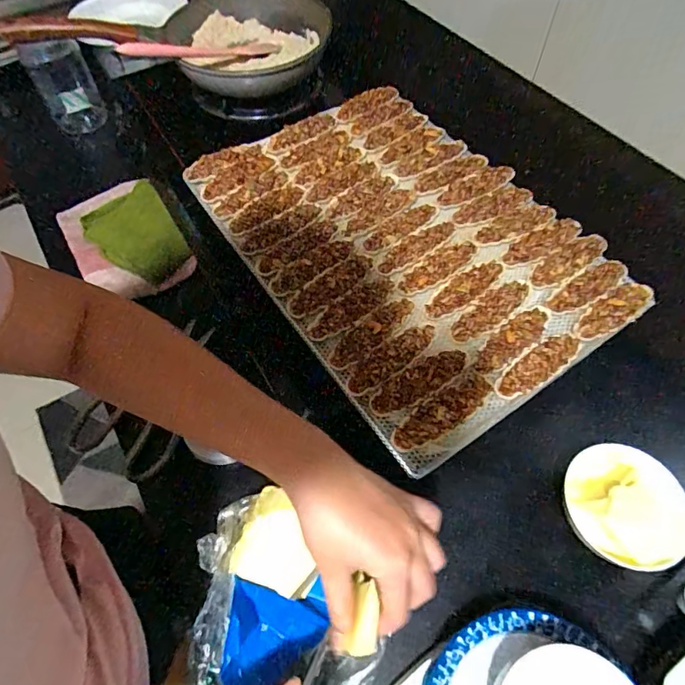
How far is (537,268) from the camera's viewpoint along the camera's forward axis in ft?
1.621

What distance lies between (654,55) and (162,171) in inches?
35.33

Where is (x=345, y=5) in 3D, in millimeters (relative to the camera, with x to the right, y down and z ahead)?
(6, -624, 872)

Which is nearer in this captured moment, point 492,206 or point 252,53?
point 492,206

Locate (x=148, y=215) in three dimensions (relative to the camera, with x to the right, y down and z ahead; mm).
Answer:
(-297, -193, 720)

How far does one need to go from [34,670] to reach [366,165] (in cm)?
55.3

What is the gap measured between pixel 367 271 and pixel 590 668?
14.93 inches

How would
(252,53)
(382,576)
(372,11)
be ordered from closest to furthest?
(382,576) < (252,53) < (372,11)

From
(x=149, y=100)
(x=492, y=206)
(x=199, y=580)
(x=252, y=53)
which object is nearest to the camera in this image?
(x=199, y=580)

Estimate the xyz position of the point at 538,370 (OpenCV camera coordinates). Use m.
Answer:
(0.174, 0.025, 0.419)

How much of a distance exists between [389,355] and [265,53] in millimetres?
567

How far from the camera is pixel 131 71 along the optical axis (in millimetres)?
889

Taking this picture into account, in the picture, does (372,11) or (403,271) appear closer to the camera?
(403,271)

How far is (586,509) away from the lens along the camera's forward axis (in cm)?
45.3

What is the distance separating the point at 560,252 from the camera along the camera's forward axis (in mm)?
500

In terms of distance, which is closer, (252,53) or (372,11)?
(252,53)

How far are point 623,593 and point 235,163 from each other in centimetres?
63.6

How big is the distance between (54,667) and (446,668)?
11.15 inches

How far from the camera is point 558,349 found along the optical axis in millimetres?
432

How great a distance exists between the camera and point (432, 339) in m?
0.447

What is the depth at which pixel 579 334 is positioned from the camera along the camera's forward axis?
0.453 m

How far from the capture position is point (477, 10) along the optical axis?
0.736 meters

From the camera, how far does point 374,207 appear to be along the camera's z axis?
542 mm
